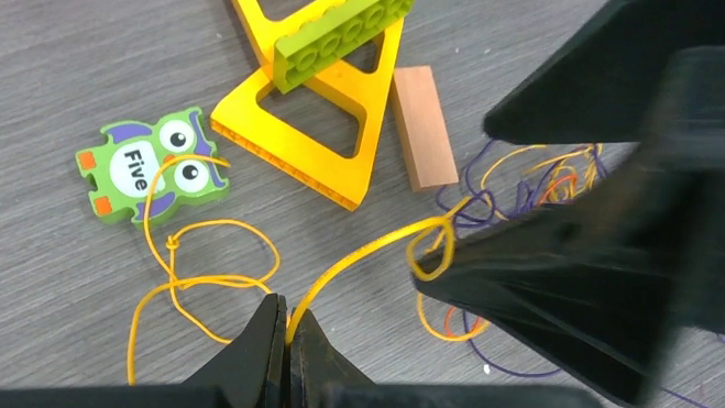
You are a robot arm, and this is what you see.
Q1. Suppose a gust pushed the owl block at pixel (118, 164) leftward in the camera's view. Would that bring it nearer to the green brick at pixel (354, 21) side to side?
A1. No.

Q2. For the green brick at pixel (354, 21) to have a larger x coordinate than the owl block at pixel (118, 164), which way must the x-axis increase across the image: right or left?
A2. Right.

